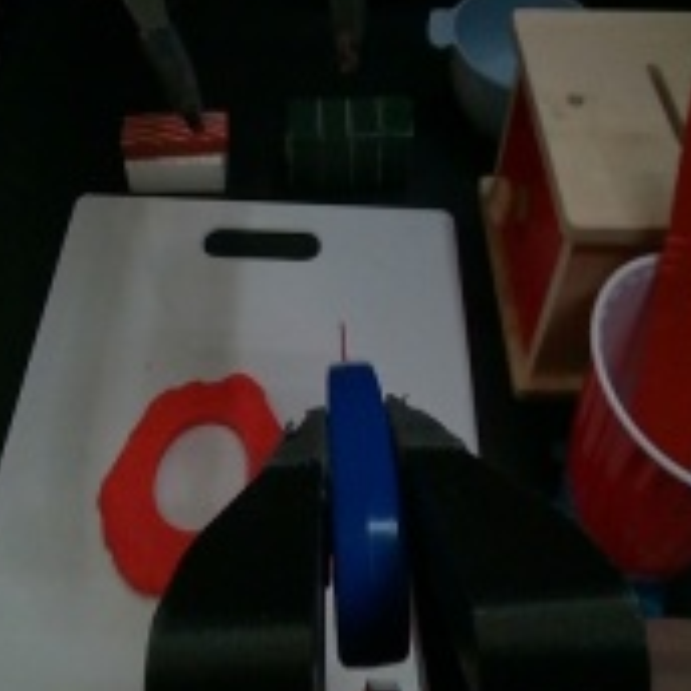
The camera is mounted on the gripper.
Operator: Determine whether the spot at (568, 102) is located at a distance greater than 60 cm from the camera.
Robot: no
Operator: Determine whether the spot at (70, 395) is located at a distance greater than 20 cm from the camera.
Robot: yes
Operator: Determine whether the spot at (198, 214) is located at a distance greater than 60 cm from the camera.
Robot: no
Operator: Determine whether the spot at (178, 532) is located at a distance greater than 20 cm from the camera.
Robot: yes
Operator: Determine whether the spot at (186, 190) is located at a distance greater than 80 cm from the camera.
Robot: no
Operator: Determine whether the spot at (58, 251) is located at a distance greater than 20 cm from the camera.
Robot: yes
